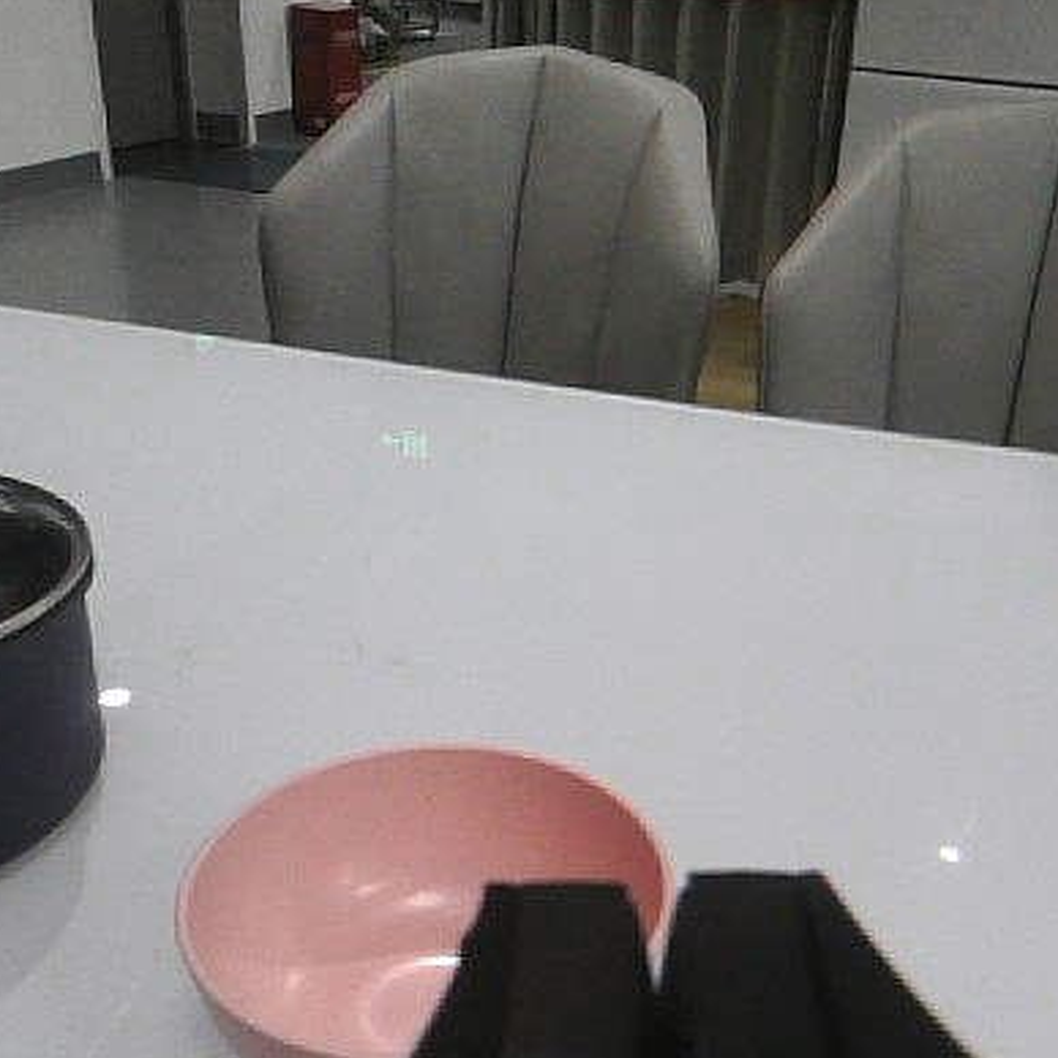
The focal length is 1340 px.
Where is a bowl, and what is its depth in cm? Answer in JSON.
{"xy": [325, 909], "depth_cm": 41.1}
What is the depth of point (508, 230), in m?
1.424
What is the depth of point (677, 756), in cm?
54.1
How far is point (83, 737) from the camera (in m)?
0.471
